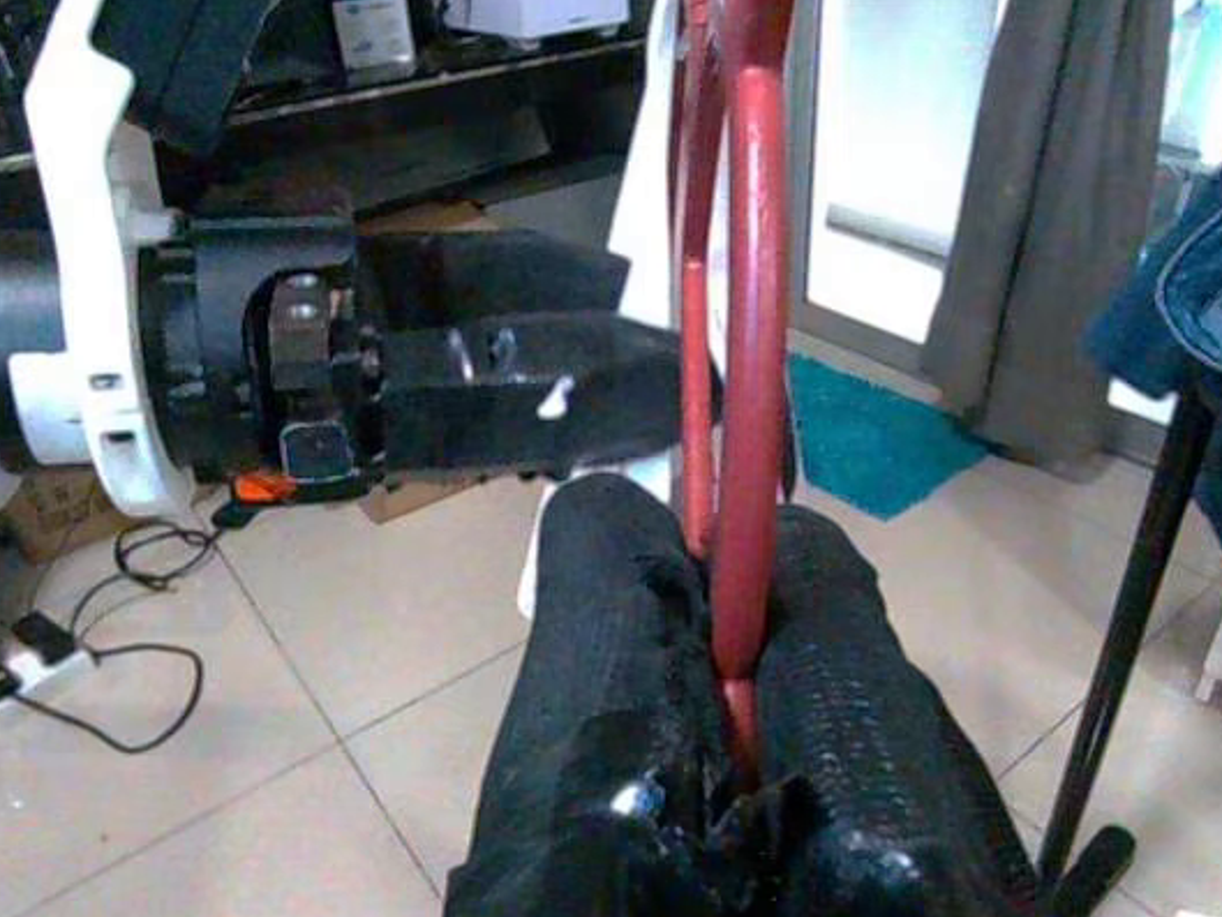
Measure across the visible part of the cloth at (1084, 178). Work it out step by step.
Actual size ≈ 21.8 cm
Opposite edges: (973, 156), (1150, 192)
Apparent size = √((1150 - 973)² + (192 - 156)²) = 181 px
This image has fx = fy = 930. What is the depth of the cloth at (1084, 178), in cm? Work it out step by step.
Distance from the camera = focal length · actual size / apparent size = 930 · 21.8 / 181 = 112.0 cm
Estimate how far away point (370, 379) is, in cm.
17.2
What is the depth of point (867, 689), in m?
0.065
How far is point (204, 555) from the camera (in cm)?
141.3
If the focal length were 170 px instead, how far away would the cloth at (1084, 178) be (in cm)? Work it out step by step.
Distance from the camera = focal length · actual size / apparent size = 170 · 21.8 / 181 = 20.5 cm
